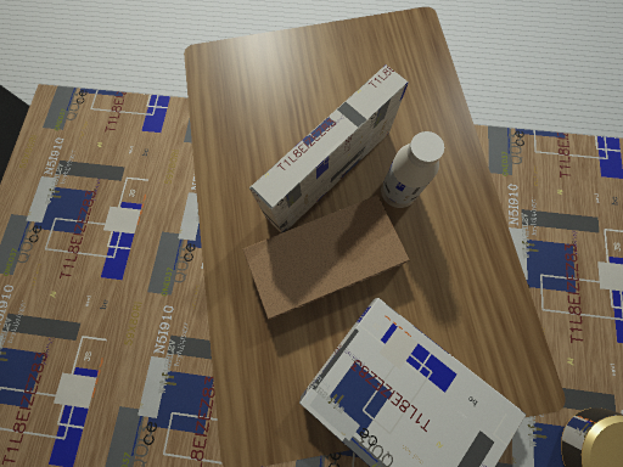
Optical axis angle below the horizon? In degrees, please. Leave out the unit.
76
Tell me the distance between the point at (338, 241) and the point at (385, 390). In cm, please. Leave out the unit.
15
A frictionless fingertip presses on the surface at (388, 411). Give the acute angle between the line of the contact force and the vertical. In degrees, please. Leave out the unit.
0
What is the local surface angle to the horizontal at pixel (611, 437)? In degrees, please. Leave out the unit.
0
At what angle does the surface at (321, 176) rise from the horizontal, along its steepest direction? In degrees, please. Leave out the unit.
90
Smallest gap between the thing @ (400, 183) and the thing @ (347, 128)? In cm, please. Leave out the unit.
4
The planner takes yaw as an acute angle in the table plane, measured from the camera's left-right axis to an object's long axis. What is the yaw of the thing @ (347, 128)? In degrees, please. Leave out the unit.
45
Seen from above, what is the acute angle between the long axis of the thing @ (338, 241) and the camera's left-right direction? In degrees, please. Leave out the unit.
22
